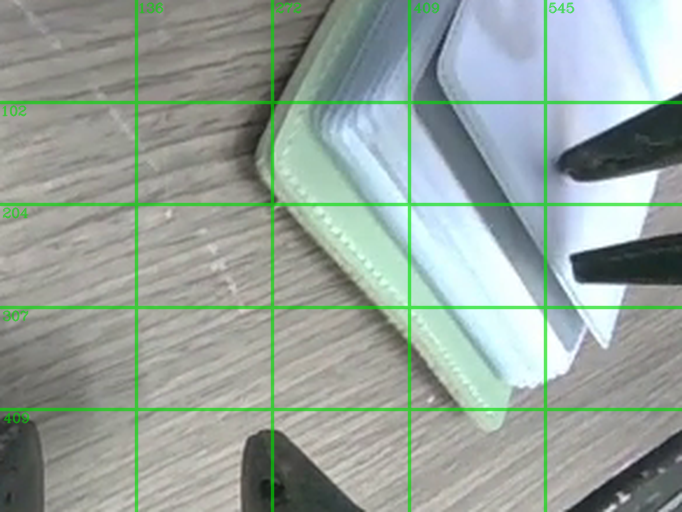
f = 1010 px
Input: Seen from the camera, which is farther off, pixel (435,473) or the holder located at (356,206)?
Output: pixel (435,473)
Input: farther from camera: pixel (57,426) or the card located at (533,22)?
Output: the card located at (533,22)
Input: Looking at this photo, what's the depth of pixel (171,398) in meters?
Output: 0.172 meters
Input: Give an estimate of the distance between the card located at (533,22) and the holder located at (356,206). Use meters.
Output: 0.049 meters
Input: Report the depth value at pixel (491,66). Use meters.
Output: 0.189 meters
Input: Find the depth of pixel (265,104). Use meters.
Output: 0.174 meters
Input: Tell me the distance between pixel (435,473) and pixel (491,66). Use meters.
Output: 0.097 meters
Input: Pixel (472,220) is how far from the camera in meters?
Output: 0.193 meters
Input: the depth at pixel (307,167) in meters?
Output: 0.173 meters
